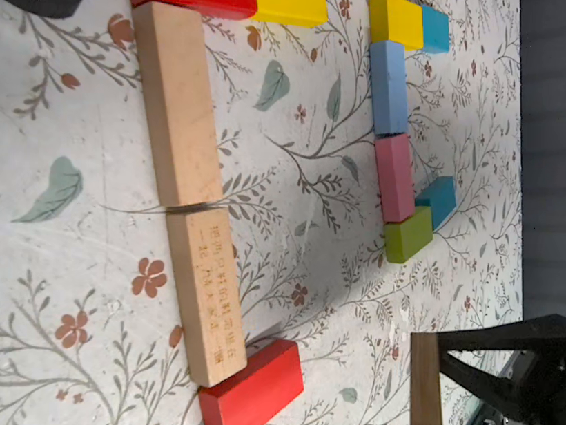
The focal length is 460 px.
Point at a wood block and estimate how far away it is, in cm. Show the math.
Location: (198, 231)
Edge pixels: (196, 211), (221, 381)
Size in the image = √((221 − 196)² + (381 − 211)²) = 172 px
Actual size ≈ 7.4 cm
Distance = focal length × actual size / size in the image = 460 × 7.4 / 172 = 19.8 cm
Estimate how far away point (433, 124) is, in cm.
43.8
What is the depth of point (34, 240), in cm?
16.1
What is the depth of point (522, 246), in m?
0.79
